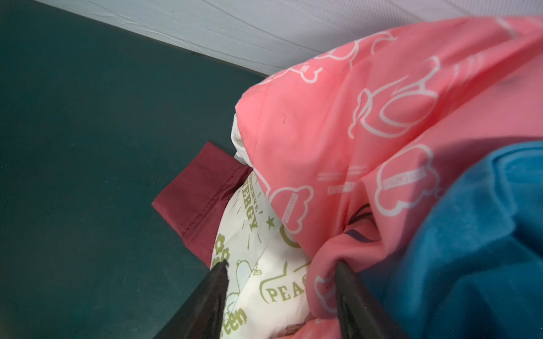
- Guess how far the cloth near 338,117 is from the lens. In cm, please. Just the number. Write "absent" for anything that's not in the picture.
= 13
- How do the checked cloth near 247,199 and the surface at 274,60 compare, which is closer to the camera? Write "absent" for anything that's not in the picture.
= absent
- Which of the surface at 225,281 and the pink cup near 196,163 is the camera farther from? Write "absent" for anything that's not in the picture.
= absent
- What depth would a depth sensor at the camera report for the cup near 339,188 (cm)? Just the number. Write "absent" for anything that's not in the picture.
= absent
